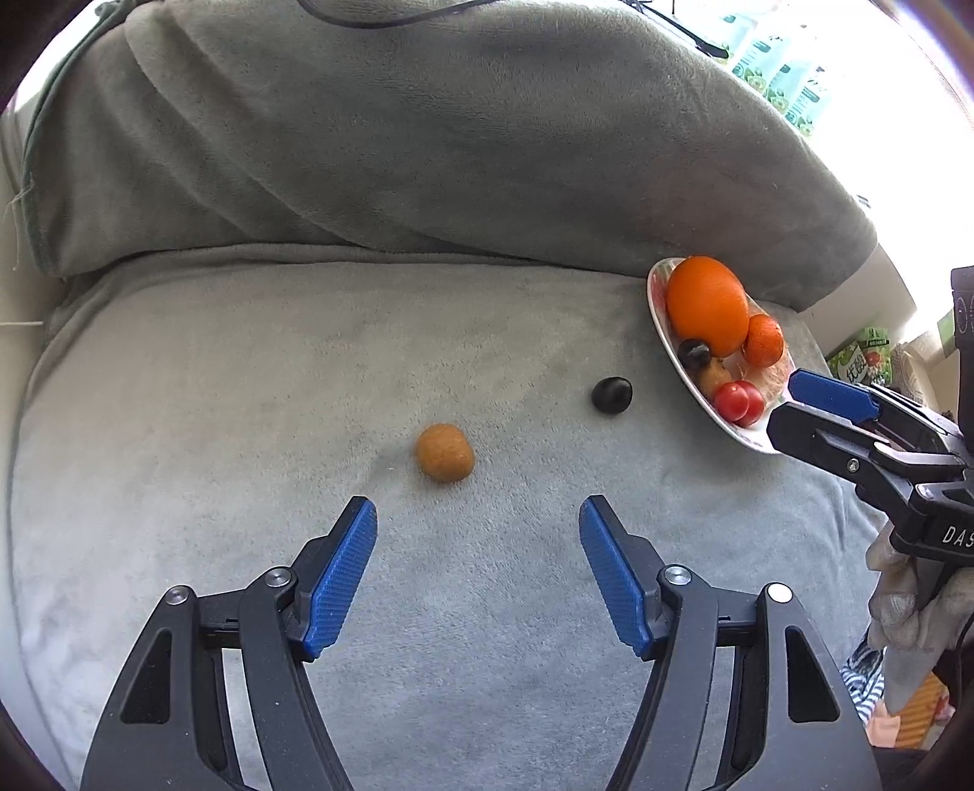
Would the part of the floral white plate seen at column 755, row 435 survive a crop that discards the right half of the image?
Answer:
No.
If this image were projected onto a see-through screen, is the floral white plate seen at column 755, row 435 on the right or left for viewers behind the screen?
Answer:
Left.
